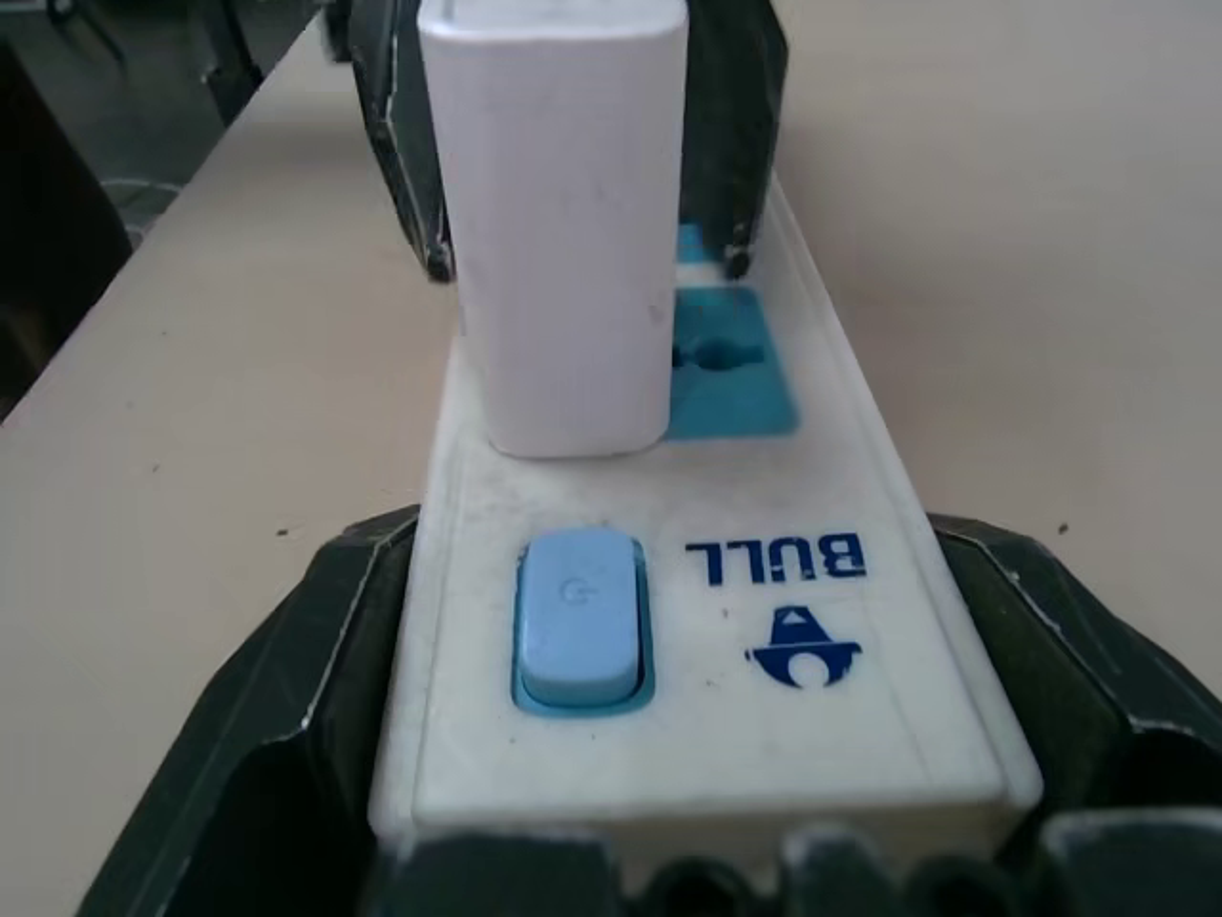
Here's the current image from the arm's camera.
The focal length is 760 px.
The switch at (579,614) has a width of 12 millimetres.
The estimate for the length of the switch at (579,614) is 18 millimetres.
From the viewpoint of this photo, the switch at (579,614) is 71 millimetres away.
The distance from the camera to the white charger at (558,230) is 71 millimetres.
